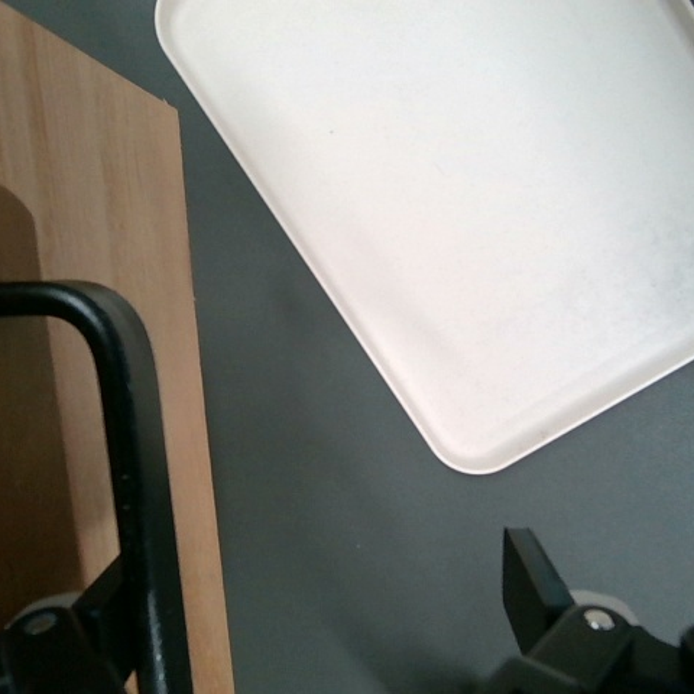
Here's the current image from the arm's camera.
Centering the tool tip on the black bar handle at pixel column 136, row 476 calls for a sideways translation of 4 centimetres left.
